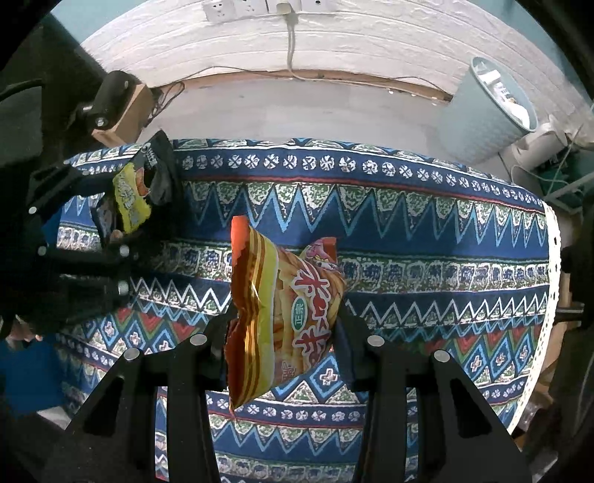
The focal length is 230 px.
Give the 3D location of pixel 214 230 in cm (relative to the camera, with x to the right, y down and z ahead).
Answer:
(-5.8, -0.8, 17.5)

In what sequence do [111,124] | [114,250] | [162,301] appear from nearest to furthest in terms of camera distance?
[114,250] → [162,301] → [111,124]

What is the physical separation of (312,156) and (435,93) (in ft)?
2.483

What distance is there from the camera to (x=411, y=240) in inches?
6.14

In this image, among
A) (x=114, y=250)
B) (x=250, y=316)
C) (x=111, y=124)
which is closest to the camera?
(x=250, y=316)

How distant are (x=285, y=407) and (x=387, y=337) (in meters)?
0.104

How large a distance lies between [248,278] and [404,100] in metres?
0.781

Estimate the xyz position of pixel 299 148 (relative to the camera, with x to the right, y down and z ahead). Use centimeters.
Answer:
(0.8, -6.8, 15.9)

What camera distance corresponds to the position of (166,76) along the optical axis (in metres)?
0.601

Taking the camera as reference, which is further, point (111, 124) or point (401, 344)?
point (111, 124)

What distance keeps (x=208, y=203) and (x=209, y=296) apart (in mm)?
75

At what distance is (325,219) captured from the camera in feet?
0.538

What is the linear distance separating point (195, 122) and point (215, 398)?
2.452 feet

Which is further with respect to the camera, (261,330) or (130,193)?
(130,193)

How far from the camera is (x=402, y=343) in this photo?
6.14 inches

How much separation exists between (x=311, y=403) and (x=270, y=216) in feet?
0.521

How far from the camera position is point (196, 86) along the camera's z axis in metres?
0.657

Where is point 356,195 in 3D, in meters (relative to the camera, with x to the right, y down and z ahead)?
(0.049, -0.032, 0.157)

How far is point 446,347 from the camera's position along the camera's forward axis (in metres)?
0.148

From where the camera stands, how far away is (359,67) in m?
0.534

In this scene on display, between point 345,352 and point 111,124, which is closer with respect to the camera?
point 345,352

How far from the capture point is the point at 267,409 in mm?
158

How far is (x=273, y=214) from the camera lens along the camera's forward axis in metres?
0.167
